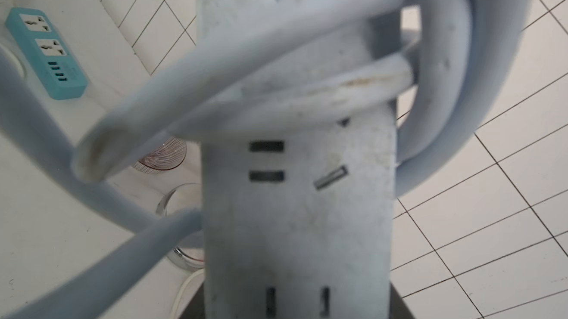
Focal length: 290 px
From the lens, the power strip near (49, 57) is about 18.4 inches away.
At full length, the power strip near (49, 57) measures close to 6.5 inches.
